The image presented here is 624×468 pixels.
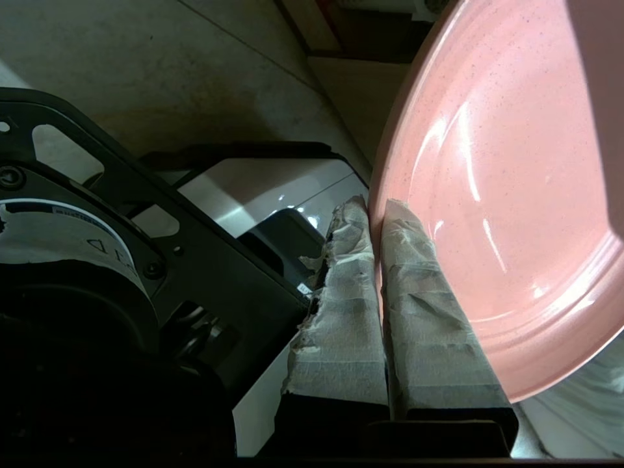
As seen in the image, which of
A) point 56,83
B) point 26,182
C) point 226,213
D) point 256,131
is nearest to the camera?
point 26,182

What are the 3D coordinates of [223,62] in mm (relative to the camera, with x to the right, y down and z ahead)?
(-140, -273, 686)

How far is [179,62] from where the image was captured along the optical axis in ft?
2.14

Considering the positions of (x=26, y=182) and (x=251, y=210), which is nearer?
(x=26, y=182)

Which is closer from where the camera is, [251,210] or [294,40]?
[251,210]

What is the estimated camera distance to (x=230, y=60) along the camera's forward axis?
0.69 metres

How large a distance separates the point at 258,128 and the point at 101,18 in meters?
0.28

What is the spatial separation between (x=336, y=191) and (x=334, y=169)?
0.101ft

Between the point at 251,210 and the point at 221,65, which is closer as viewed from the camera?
the point at 251,210

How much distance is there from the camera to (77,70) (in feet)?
1.95

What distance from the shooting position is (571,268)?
8.56 inches

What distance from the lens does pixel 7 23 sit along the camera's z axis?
1.784 ft

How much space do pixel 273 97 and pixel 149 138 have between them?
0.22 m

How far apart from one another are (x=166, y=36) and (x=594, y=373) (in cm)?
105.8

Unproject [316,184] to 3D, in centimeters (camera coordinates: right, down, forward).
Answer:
(0.5, -6.0, 51.6)

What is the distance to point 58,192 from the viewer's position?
0.781 feet

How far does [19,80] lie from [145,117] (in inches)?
6.16

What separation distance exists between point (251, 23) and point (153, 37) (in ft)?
0.50

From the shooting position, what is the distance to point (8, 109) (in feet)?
0.76

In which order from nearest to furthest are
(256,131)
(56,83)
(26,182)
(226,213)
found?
(26,182), (226,213), (56,83), (256,131)

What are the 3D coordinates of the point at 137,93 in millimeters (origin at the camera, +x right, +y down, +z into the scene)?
(-257, -207, 639)

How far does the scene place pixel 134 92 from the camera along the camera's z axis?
63.6cm

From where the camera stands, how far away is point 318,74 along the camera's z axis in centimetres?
75.0
